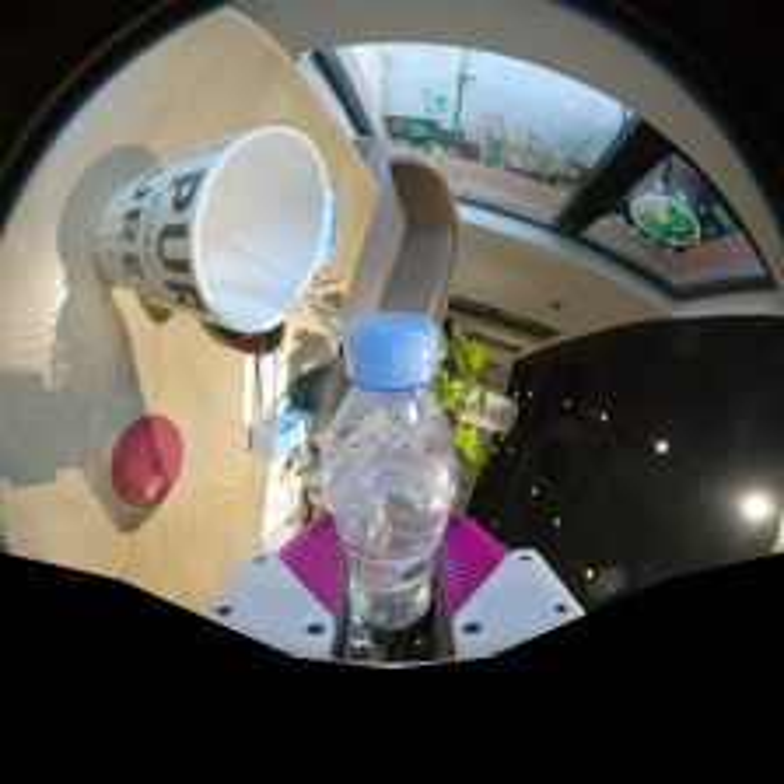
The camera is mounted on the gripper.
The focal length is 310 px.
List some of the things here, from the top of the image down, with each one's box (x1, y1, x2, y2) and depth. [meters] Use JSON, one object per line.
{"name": "beige chair", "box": [346, 136, 458, 322], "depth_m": 1.397}
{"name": "blue and white box", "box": [252, 410, 315, 462], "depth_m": 0.365}
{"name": "red round coaster", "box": [112, 416, 182, 508], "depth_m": 0.190}

